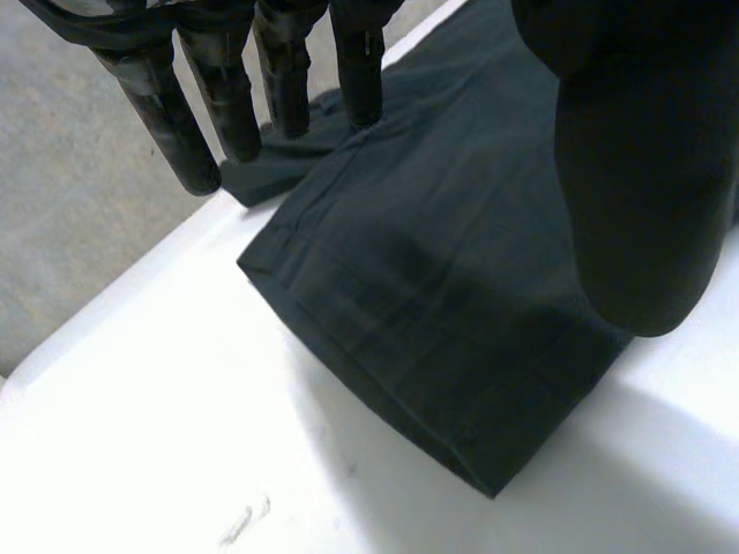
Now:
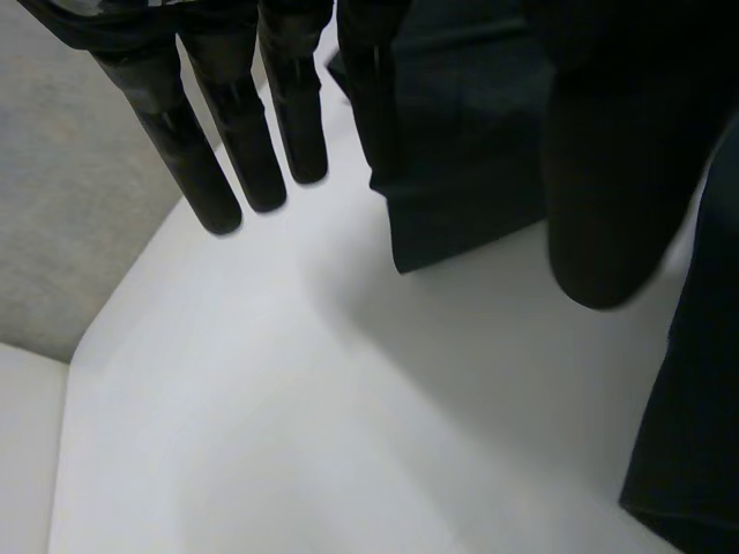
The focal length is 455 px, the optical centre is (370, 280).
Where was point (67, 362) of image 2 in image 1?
[5, 377]
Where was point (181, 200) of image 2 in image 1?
[154, 248]
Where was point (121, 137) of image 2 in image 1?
[116, 188]
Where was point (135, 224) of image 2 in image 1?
[107, 261]
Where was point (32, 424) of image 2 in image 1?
out of view
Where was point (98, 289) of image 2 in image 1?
[57, 313]
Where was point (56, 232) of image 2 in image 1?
[34, 255]
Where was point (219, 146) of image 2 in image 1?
[198, 210]
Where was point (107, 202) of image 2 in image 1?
[89, 238]
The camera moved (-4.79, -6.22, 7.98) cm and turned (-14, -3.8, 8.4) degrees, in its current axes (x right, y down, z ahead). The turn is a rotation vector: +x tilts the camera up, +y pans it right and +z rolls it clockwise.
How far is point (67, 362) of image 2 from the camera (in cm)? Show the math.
Match in image 1: (5, 377)
Lens distortion: small
Corrected for the turn = (5, 377) rotated by (14, 3.8, -8.4) degrees = (72, 309)
Disparity in y = 309 - 362 = -53 px
Pixels from centre = 309 - 280 = 29 px
Depth = (focal length × move down - pixels from centre × move ahead) / disparity = (455 × (-6.22) - 29 × 7.98) / (-53) = (-2830.1 - 231.42) / (-53) = -3061.52 / (-53) = 57.8 cm
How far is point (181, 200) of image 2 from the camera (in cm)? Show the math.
Match in image 1: (154, 248)
Lens distortion: small
Corrected for the turn = (154, 248) rotated by (14, 3.8, -8.4) degrees = (172, 166)
Disparity in y = 166 - 200 = -34 px
Pixels from centre = 166 - 280 = -114 px
Depth = (focal length × move down - pixels from centre × move ahead) / disparity = (455 × (-6.22) - (-114) × 7.98) / (-34) = (-2830.1 - (-909.72)) / (-34) = -1920.38 / (-34) = 56.5 cm
